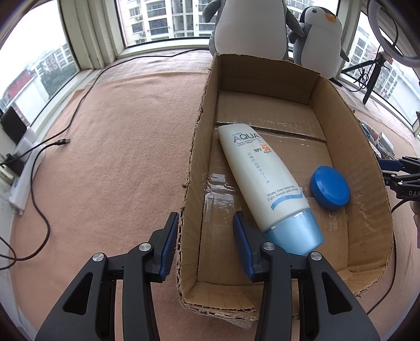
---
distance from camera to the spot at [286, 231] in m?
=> 0.093 m
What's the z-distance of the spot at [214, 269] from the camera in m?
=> 0.110 m
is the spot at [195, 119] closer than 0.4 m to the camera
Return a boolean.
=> True
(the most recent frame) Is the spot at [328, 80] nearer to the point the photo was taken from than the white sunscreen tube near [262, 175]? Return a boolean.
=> False
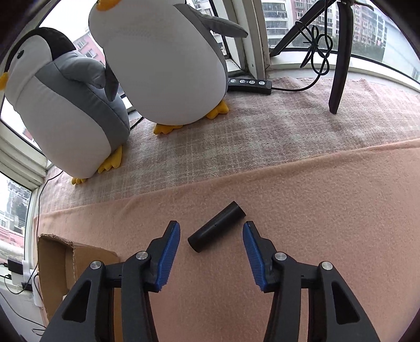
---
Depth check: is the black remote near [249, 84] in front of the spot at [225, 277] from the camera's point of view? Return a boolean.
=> False
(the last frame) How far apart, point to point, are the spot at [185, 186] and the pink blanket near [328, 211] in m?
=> 0.140 m
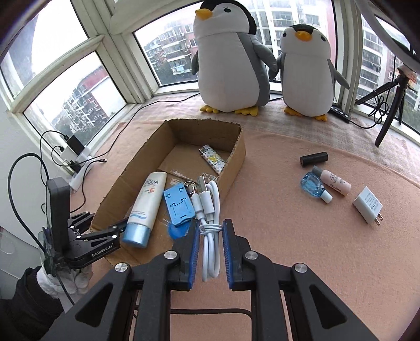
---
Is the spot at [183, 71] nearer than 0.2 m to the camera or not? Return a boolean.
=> False
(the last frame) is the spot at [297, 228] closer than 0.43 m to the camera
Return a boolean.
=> True
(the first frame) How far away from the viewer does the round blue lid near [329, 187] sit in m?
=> 0.123 m
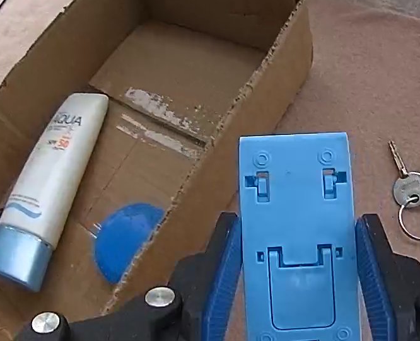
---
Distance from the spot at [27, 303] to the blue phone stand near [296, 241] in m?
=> 0.199 m
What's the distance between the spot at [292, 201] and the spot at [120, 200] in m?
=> 0.148 m
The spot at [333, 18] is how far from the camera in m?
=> 0.259 m
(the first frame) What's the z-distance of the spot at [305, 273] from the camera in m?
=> 0.061 m
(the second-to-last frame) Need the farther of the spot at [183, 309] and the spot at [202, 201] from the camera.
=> The spot at [183, 309]
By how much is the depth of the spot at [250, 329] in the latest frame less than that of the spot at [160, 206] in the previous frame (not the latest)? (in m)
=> 0.152 m
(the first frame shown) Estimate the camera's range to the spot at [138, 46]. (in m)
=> 0.345 m
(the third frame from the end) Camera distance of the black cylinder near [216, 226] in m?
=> 0.126 m
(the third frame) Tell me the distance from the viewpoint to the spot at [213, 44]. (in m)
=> 0.242 m
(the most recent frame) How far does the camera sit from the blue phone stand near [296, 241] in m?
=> 0.111 m
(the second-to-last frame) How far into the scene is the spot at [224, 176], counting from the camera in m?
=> 0.200 m
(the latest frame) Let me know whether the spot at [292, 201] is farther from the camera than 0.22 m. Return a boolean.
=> False
